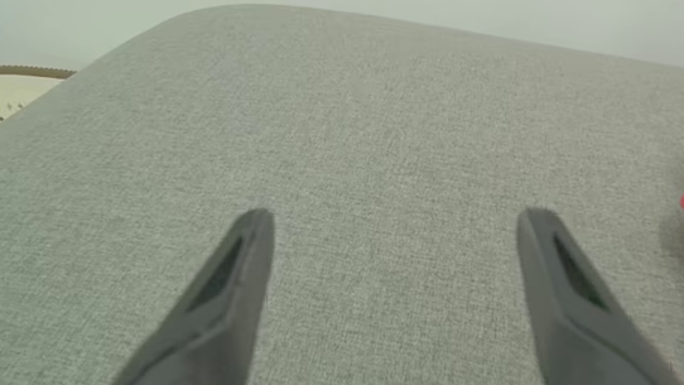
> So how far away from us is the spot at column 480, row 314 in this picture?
The spot at column 480, row 314 sits about 21.6 cm away.
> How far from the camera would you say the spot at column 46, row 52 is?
76.5 cm from the camera.
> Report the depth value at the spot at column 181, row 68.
About 37.9 cm.
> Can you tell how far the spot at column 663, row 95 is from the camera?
Approximately 36.1 cm.
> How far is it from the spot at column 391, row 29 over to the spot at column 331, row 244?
Somewhere around 24.4 cm.
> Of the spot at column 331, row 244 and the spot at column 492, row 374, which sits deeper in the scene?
The more distant is the spot at column 331, row 244.
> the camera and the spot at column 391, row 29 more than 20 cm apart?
yep
